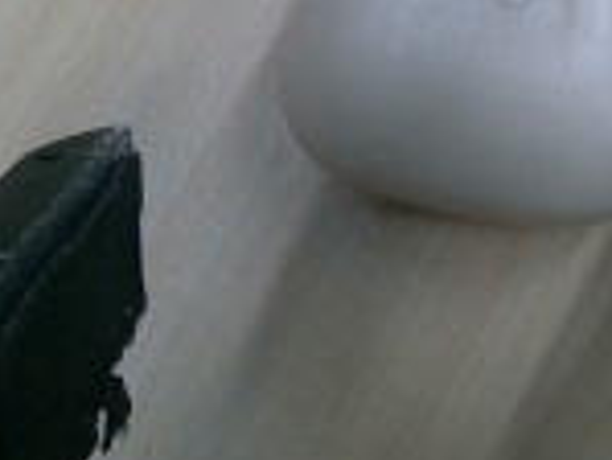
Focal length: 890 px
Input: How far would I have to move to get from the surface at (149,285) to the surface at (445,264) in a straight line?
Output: 0.043 meters.
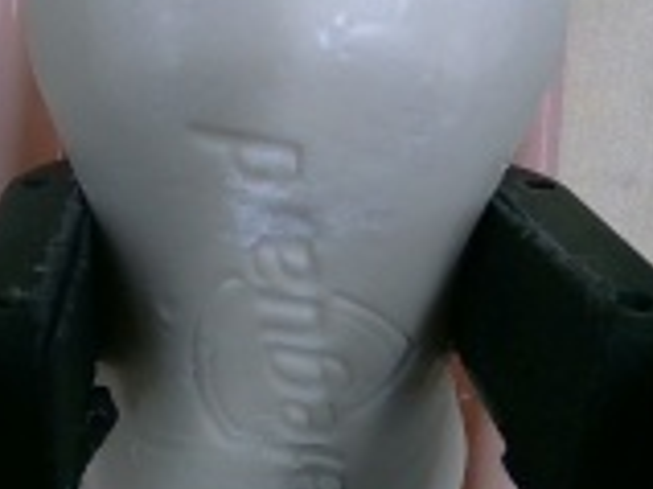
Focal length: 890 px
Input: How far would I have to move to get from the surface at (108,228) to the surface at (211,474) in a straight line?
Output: 0.027 meters.
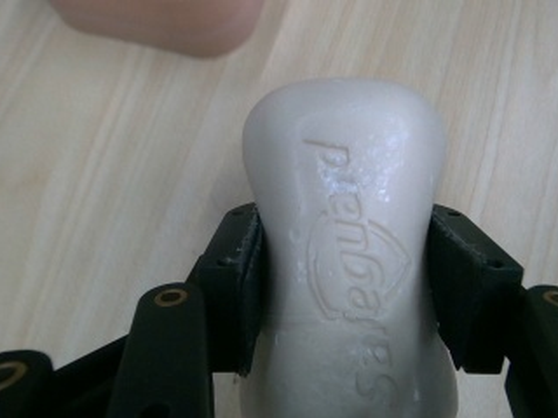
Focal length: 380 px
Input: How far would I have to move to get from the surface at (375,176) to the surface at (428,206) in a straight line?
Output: 0.015 meters.
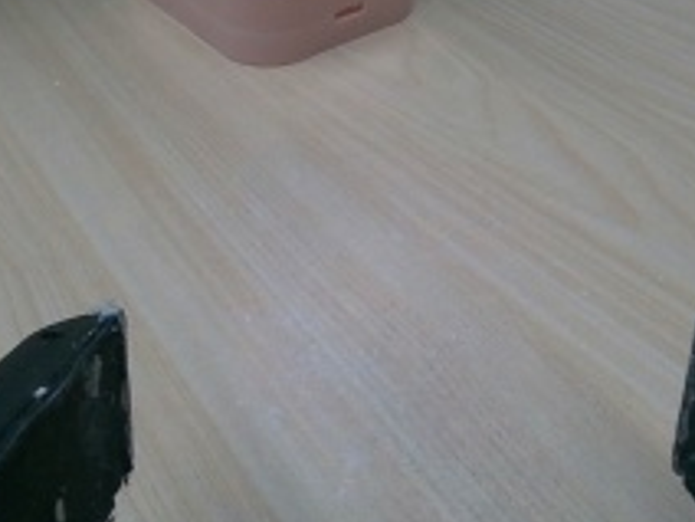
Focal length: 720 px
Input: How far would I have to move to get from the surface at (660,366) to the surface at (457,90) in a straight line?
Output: 0.124 meters.
